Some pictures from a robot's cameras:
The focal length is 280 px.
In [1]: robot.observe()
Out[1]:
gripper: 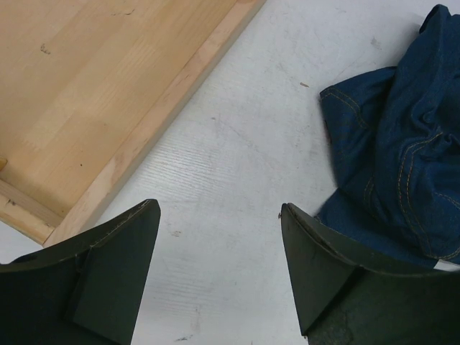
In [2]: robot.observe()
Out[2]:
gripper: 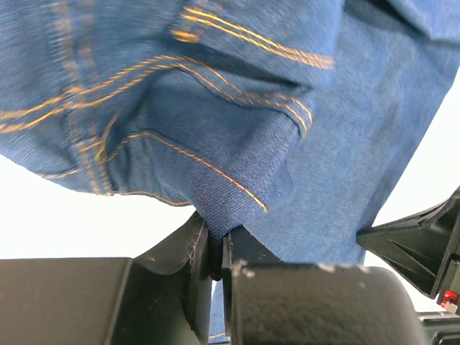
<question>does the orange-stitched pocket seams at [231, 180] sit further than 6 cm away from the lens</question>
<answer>Yes.</answer>
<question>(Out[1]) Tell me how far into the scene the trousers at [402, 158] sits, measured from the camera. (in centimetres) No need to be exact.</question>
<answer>27 cm.</answer>
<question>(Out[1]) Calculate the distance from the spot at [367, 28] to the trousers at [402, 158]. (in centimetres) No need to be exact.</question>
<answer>20 cm.</answer>
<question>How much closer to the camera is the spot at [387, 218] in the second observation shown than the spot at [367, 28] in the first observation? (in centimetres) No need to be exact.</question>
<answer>7 cm.</answer>
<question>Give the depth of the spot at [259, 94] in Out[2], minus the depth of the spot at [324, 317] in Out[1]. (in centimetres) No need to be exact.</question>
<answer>8 cm.</answer>
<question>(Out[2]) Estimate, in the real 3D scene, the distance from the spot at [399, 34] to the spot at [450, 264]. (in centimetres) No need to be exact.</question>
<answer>19 cm.</answer>
